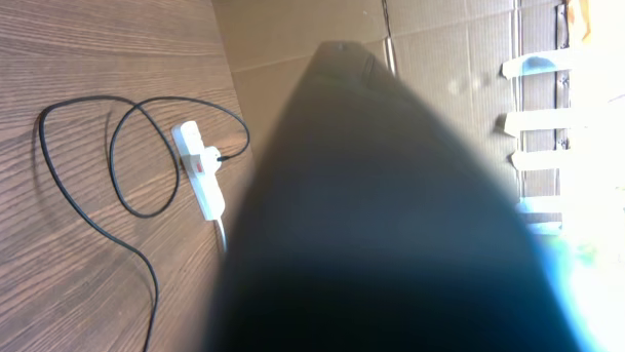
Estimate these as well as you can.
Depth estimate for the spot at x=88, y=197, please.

Maybe 0.432m.

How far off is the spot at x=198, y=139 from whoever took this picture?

Depth: 0.665m.

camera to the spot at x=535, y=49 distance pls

Roughly 0.798m from the viewpoint.

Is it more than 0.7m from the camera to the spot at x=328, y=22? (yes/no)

Yes.

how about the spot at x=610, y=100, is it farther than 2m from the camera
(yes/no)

No.

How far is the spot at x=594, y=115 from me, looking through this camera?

Close to 0.827m.

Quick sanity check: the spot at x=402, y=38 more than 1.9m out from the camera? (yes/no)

No.

